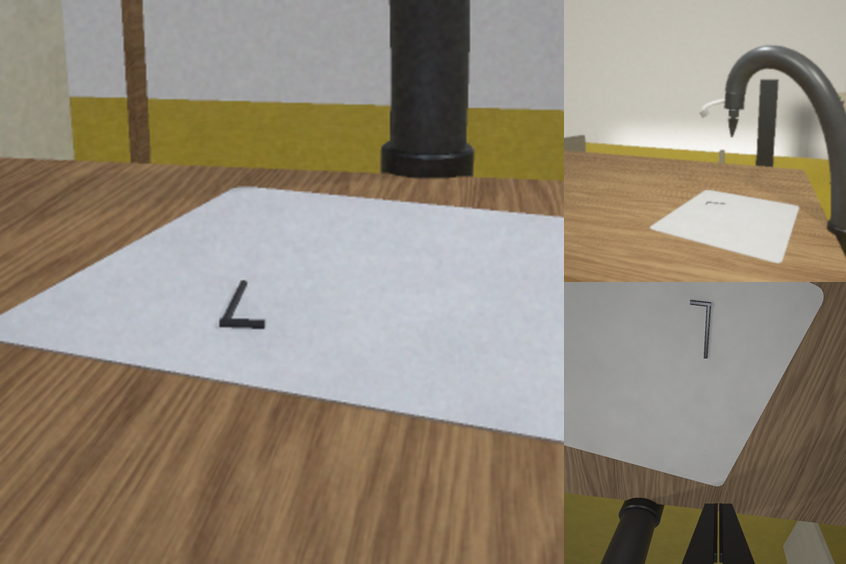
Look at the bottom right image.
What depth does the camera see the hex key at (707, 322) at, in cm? Maybe 27.8 centimeters.
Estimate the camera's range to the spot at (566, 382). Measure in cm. Estimated at 34.4 centimeters.
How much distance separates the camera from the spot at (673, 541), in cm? The camera is 167.4 centimeters from the spot at (673, 541).
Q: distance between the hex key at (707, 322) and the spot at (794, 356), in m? Around 0.131 meters, point to point.
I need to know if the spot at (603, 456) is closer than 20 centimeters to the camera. nope
